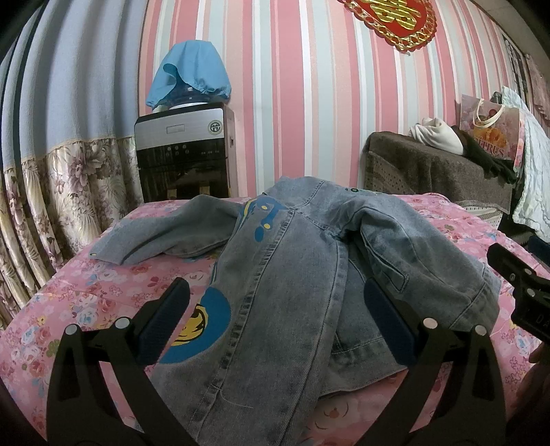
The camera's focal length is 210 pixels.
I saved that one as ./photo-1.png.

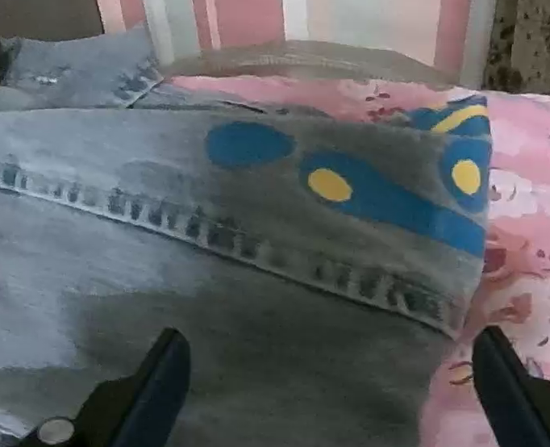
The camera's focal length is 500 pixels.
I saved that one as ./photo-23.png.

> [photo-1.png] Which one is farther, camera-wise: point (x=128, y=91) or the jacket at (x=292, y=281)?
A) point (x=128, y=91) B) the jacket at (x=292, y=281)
A
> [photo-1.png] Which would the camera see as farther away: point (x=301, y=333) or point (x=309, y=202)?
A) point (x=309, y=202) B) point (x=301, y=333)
A
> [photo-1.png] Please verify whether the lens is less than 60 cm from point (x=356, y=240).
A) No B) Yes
B
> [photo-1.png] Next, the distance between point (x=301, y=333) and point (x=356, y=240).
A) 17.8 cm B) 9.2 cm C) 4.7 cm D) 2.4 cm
A
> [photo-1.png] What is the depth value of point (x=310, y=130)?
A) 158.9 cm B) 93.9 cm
B
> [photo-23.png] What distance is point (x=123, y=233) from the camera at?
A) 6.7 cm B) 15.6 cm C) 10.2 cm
B
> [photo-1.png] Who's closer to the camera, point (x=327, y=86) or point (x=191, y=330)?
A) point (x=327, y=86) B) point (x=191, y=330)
B
